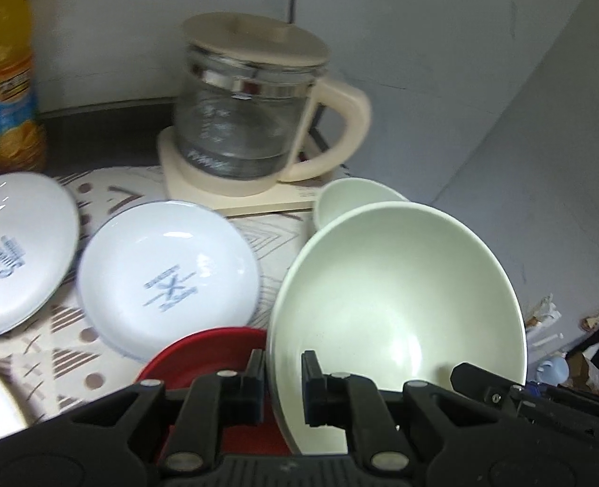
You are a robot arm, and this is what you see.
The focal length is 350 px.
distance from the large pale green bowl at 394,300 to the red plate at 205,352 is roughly 14.4 cm
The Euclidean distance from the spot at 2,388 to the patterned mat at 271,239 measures 32.5 cm.
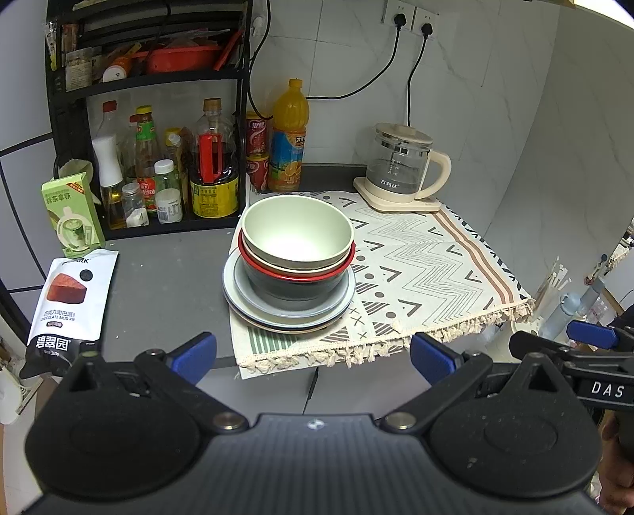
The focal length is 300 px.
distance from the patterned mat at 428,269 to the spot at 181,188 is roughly 54.2 cm
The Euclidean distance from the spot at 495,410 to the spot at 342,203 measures 69.9 cm.
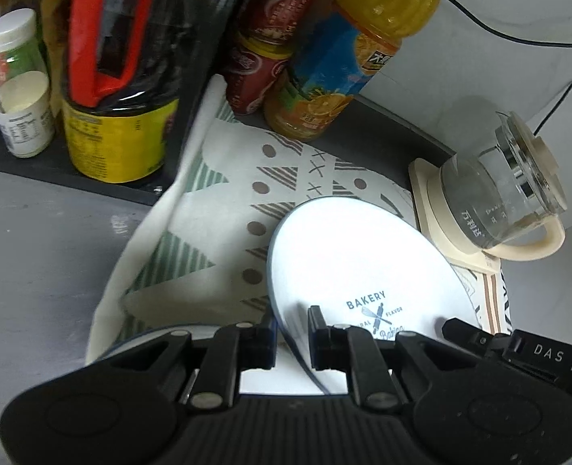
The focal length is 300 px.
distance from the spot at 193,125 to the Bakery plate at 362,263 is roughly 16.9 cm
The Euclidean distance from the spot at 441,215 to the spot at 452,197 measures 3.0 cm.
